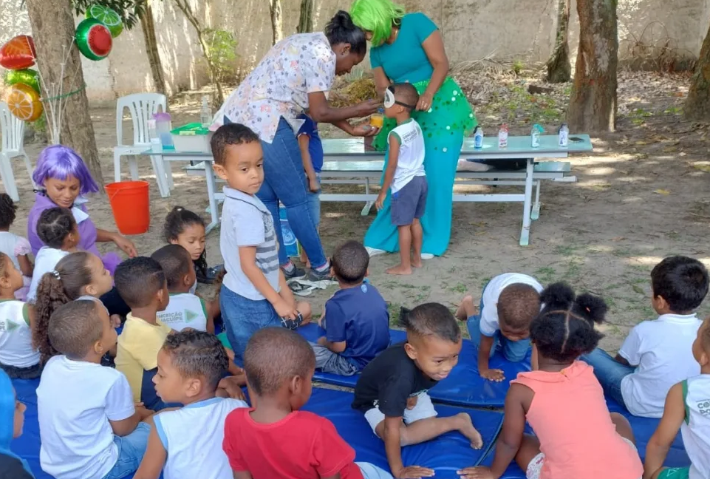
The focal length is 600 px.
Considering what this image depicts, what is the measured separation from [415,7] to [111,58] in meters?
5.97

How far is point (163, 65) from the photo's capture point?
11.7m

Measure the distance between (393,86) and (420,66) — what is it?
0.34 m

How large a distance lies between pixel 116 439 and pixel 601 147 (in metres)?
6.34

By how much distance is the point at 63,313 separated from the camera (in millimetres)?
2160

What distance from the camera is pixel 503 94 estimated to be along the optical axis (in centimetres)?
982

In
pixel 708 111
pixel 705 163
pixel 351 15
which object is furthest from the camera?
pixel 708 111

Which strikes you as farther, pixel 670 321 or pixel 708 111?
pixel 708 111

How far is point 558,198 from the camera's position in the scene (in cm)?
562

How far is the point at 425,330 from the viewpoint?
6.86ft

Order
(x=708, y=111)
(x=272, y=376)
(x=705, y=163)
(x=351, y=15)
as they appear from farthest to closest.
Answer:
(x=708, y=111), (x=705, y=163), (x=351, y=15), (x=272, y=376)

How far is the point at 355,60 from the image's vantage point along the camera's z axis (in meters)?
3.62

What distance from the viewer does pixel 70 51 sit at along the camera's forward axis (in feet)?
18.5

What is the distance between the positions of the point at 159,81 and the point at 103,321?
357 inches

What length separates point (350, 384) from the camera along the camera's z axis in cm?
293

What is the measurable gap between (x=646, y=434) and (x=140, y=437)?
79.5 inches

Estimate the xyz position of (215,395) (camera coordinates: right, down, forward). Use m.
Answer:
(-0.53, 0.60, 2.28)

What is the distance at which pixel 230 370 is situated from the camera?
9.37ft

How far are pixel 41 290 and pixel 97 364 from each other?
2.36 feet

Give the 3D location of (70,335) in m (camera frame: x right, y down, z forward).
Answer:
(-1.00, 0.34, 2.10)

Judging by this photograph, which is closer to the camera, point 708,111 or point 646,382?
point 646,382

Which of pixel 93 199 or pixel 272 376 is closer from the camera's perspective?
pixel 272 376

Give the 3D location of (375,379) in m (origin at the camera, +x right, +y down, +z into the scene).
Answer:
(0.08, 0.55, 2.36)
